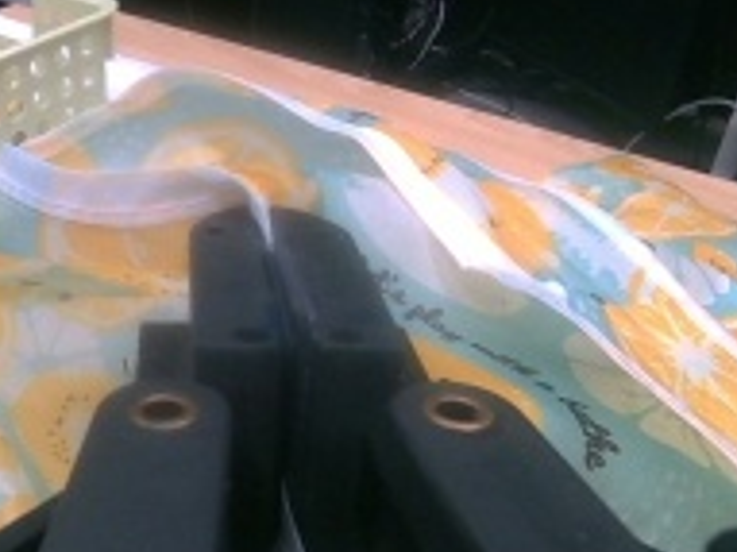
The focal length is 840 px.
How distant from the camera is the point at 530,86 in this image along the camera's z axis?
6.268 feet

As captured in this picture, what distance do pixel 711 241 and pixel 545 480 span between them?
0.31 metres

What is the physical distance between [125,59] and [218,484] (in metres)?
0.52

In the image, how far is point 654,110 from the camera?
5.699ft

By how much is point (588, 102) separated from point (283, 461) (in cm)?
183.9

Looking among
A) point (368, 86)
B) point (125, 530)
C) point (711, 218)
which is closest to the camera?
point (125, 530)

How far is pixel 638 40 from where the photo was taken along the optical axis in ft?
5.61

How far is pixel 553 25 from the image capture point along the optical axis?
1825mm

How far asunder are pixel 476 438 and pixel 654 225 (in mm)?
310

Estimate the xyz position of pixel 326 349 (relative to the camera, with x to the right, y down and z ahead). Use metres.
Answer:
(-0.004, 0.007, 0.080)

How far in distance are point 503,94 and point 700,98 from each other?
0.39 metres

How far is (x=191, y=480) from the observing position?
6.3 cm

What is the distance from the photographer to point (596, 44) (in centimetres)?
177.3

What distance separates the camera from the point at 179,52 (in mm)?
563

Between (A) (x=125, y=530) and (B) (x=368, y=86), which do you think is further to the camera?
(B) (x=368, y=86)

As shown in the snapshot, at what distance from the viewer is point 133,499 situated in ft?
0.20

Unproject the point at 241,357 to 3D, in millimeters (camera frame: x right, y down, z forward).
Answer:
(-12, 8, 80)

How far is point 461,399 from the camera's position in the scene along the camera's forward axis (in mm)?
78

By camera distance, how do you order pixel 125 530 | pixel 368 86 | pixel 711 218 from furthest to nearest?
1. pixel 368 86
2. pixel 711 218
3. pixel 125 530

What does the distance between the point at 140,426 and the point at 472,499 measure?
2.7 centimetres

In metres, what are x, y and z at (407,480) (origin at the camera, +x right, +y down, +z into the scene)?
(0.003, 0.017, 0.071)
